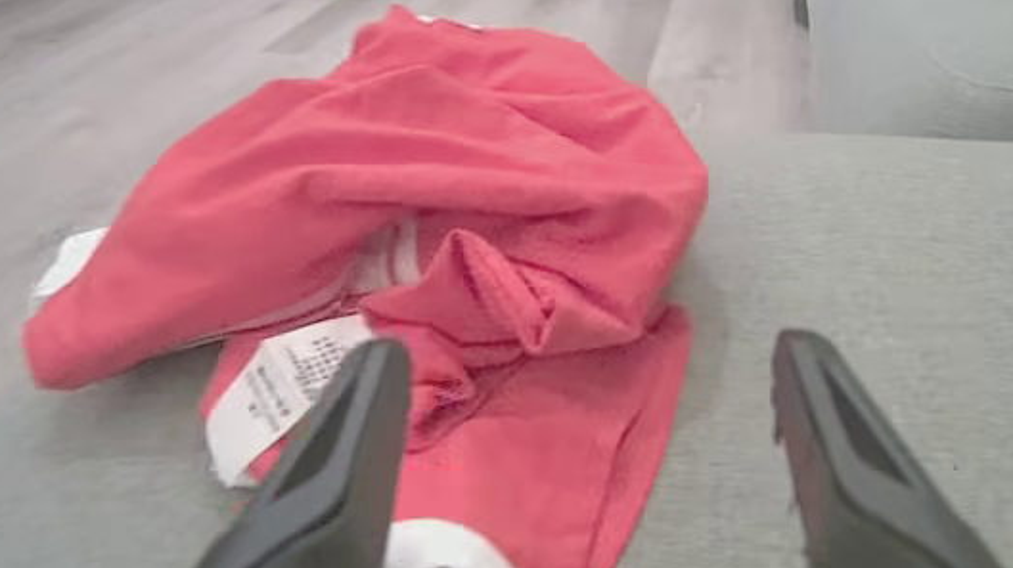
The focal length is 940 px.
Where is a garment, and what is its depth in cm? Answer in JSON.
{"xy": [445, 190], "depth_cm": 28.3}
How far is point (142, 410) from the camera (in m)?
0.307
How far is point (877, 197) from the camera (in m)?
0.410
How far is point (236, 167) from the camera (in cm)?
29.8
